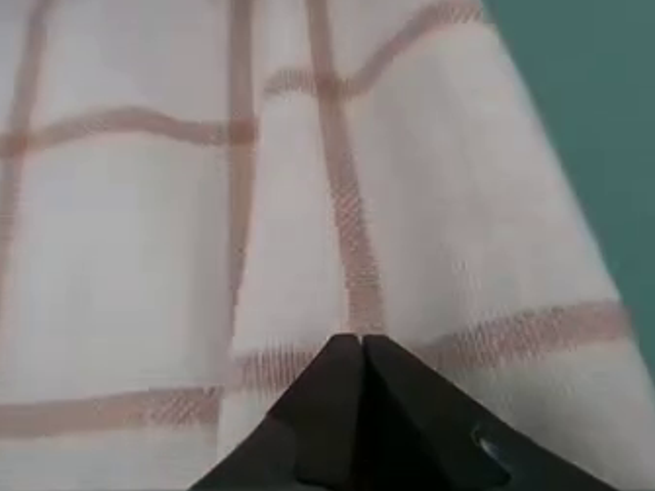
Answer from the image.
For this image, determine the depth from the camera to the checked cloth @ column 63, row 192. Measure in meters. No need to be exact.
Approximately 0.14 meters.

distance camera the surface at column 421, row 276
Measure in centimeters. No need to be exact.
11 centimeters.

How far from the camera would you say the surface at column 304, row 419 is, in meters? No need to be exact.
Close to 0.07 meters.

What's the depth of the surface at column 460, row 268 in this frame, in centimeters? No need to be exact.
Close to 11 centimeters.

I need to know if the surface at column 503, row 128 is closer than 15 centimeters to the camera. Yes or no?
Yes.

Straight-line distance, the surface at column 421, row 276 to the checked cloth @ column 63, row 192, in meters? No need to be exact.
~0.08 meters

